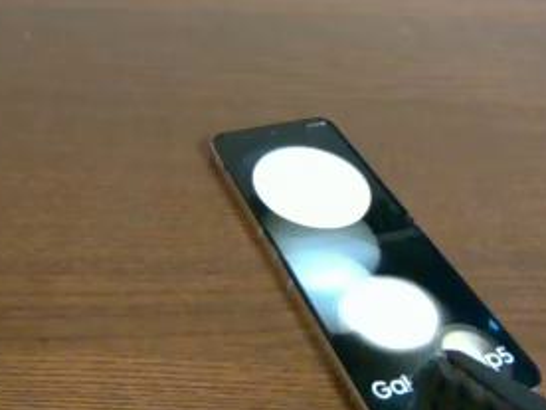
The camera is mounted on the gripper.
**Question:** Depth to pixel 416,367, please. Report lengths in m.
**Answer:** 0.264 m

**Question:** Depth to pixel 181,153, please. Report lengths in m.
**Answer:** 0.335 m

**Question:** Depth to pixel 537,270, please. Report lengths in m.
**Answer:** 0.318 m

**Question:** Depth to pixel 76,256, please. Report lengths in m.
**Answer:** 0.272 m

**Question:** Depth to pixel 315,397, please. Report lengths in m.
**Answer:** 0.247 m

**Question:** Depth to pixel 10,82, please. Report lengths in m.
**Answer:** 0.356 m

